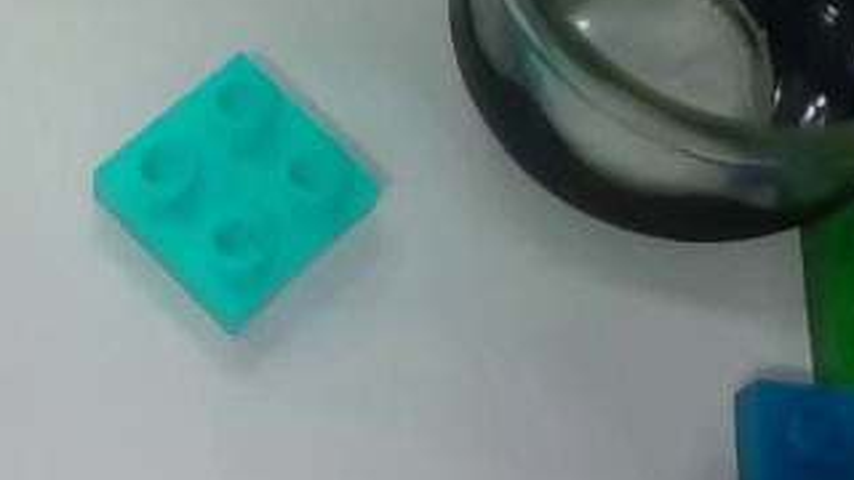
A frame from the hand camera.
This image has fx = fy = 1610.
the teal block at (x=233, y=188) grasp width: 3.1 cm
